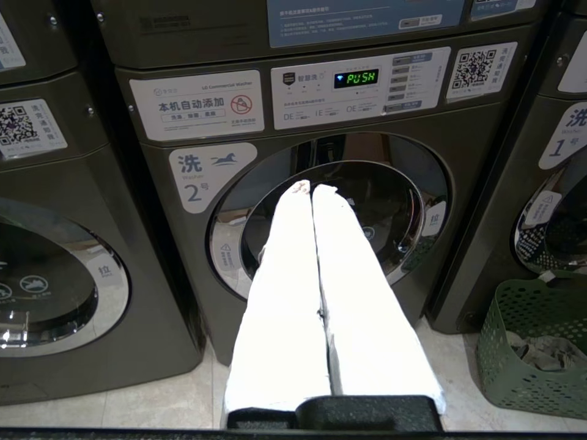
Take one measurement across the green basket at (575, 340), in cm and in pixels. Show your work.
Physical size ≈ 39.8 cm
Edge pixels: (564, 416), (585, 276)
Size in pixels = √((585 - 564)² + (416 - 276)²) = 142 px
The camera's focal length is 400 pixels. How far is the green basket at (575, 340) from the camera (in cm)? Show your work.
Distance = focal length × physical size / size in pixels = 400 × 39.8 / 142 = 112.1 cm
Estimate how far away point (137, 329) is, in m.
1.059
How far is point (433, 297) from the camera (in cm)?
127.9
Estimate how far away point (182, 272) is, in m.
1.067
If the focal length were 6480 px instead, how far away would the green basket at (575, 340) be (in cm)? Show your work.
Distance = focal length × physical size / size in pixels = 6480 × 39.8 / 142 = 1816.2 cm
